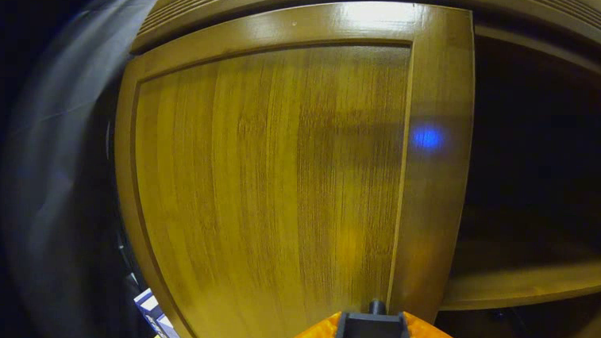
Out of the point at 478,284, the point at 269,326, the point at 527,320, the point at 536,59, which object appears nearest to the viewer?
the point at 536,59

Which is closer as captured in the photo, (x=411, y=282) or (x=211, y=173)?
(x=411, y=282)

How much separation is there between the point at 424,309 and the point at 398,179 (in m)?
0.098

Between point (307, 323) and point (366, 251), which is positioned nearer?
point (366, 251)

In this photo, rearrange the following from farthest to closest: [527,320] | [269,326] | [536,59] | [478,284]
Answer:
[527,320] > [269,326] > [478,284] > [536,59]

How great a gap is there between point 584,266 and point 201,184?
341 millimetres

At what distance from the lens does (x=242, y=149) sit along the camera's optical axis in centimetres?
14.1

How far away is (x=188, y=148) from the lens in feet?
0.511

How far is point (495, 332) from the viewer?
265 millimetres

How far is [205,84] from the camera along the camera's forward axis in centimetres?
14.6

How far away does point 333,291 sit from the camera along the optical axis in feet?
0.456

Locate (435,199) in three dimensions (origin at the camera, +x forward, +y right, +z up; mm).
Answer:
(110, 65, -16)

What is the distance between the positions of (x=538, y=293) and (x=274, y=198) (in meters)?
0.207

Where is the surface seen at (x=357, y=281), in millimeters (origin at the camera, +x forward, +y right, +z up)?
(133, 31, -75)

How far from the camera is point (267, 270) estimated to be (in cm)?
15.1

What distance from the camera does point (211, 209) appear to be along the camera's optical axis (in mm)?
158

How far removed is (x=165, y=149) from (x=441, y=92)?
175 millimetres

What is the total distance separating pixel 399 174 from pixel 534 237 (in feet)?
0.790

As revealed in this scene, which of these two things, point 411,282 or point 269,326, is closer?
point 411,282

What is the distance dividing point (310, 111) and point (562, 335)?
0.486 meters

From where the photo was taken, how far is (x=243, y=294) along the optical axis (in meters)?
0.166

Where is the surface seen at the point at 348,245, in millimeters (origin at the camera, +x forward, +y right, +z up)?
(130, 25, -47)

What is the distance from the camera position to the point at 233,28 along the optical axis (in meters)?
0.132
